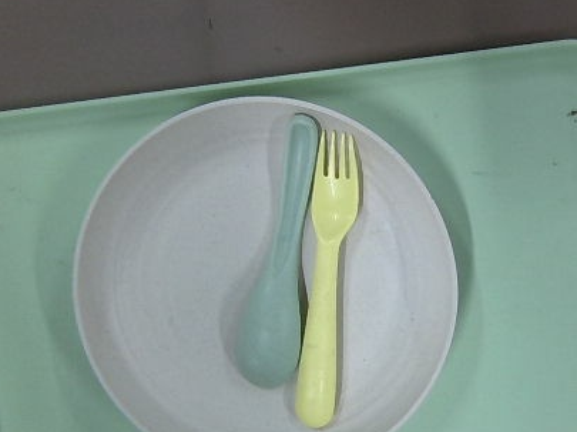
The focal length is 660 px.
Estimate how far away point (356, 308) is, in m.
0.363
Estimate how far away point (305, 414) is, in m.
0.363
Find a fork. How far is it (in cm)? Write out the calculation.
Location: (336, 183)
Edge pixels: (310, 425), (342, 133)
Size in pixels = √((342 - 310)² + (425 - 133)²) = 294 px
Actual size ≈ 15.8 cm
Depth = focal length × actual size / size in pixels = 660 × 15.8 / 294 = 35.5 cm
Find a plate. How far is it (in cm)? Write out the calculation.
Location: (178, 227)
Edge pixels: (130, 152), (401, 423)
Size in pixels = √((401 - 130)² + (423 - 152)²) = 383 px
Actual size ≈ 20.1 cm
Depth = focal length × actual size / size in pixels = 660 × 20.1 / 383 = 34.6 cm
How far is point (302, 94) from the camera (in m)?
0.351
